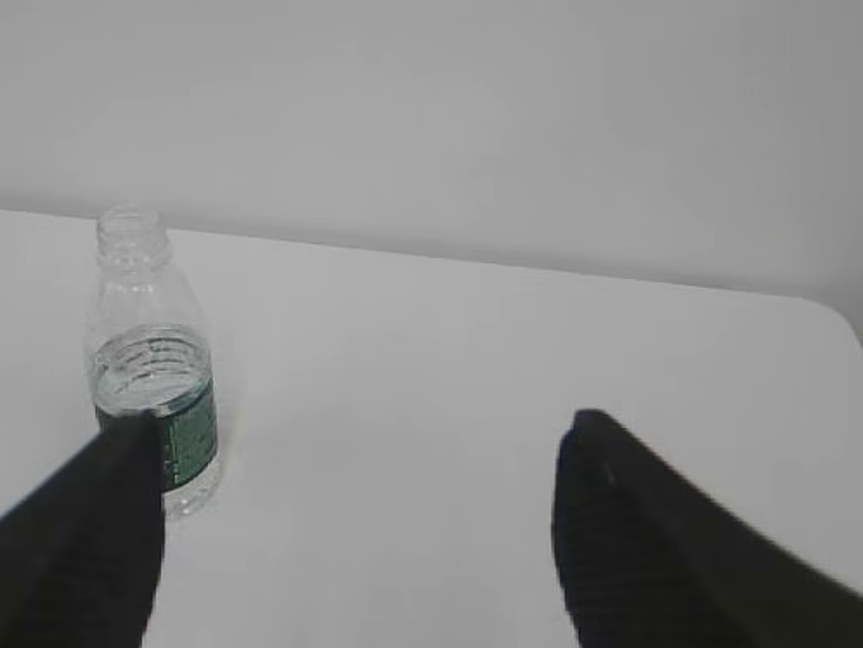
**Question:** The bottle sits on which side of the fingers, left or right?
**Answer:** left

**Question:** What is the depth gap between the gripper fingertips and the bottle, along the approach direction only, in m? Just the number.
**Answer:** 0.251

